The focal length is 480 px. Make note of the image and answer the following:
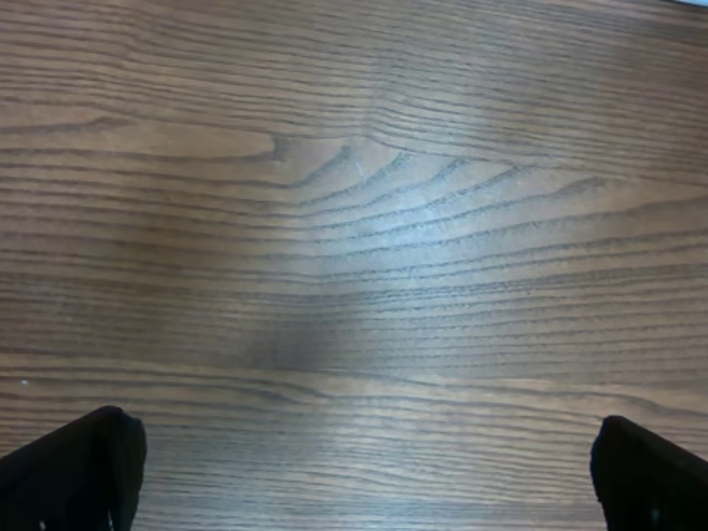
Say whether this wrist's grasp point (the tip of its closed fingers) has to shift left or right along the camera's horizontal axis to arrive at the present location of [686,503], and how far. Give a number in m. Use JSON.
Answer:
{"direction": "right", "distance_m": 0.048}

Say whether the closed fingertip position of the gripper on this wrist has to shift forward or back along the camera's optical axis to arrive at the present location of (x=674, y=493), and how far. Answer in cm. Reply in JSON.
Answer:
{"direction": "back", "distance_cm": 2.4}

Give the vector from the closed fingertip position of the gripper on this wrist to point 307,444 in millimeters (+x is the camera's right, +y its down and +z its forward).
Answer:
(-26, 63, 165)

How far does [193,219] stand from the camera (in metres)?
0.25

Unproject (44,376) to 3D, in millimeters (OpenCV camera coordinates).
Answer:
(-157, 57, 245)

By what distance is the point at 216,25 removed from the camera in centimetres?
24.6

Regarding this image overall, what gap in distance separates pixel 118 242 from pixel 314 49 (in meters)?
0.14

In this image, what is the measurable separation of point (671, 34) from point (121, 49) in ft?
0.99

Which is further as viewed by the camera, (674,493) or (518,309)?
(518,309)

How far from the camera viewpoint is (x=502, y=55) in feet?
0.86

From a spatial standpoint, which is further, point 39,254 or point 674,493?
point 39,254

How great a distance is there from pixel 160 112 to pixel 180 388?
0.14 m

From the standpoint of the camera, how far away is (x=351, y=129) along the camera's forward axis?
0.26 m

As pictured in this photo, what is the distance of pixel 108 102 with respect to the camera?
0.24 meters

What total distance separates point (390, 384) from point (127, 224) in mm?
161

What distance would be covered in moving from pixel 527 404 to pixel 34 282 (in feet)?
0.89

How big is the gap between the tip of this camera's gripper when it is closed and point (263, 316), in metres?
0.17

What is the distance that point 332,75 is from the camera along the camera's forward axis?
253mm

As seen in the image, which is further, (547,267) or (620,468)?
(547,267)

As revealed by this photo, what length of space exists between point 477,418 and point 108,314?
206mm

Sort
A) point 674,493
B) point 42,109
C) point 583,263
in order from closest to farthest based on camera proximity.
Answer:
point 674,493, point 42,109, point 583,263

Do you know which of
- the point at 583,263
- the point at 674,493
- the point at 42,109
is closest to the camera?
the point at 674,493

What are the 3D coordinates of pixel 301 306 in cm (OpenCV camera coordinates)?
(-2.8, 2.2, 25.6)

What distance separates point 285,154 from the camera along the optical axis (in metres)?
0.25

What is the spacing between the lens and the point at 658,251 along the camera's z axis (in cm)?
27.5

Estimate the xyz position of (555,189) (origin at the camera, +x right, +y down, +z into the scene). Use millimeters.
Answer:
(113, -43, 267)

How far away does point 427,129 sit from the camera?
0.26 meters
